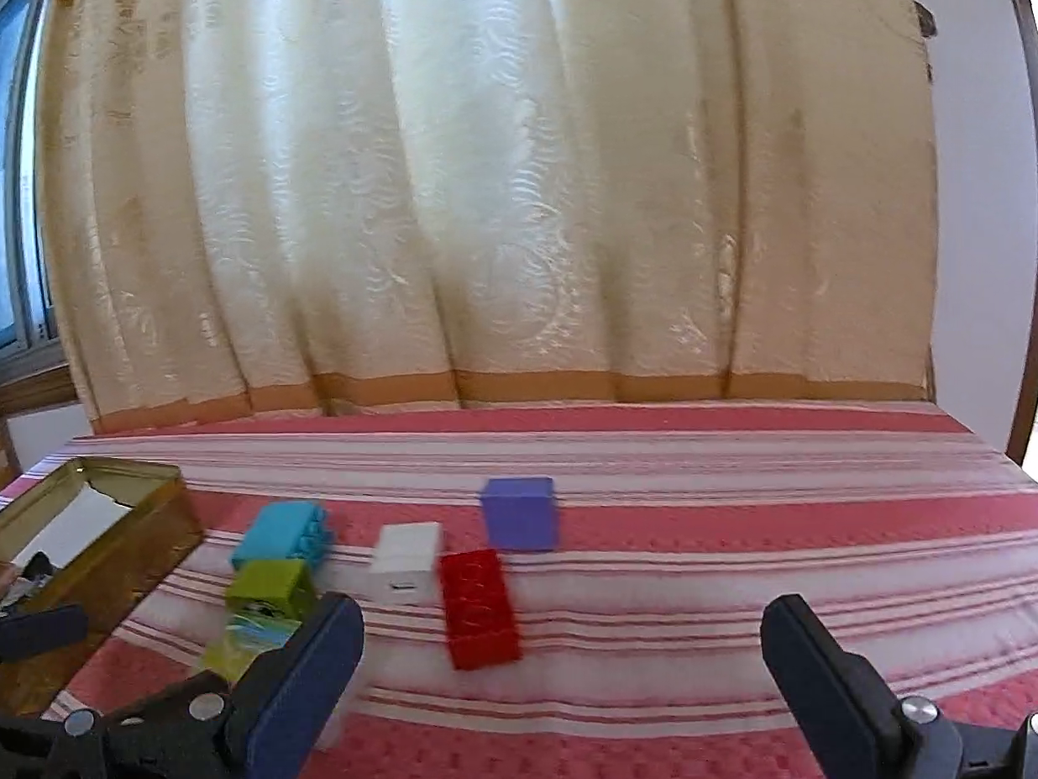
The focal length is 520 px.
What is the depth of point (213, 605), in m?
0.244
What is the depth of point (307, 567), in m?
0.239
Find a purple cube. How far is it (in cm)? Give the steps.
Position in the image: (519, 505)
Opposite edges: (483, 514), (556, 514)
Apparent span = 556 - 483 = 73 px
Physical span: about 4.1 cm
Distance from the camera = focal length * physical span / apparent span = 520 * 4.1 / 73 = 29.2 cm
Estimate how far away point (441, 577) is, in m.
0.245
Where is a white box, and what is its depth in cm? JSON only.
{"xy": [402, 573], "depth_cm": 24.9}
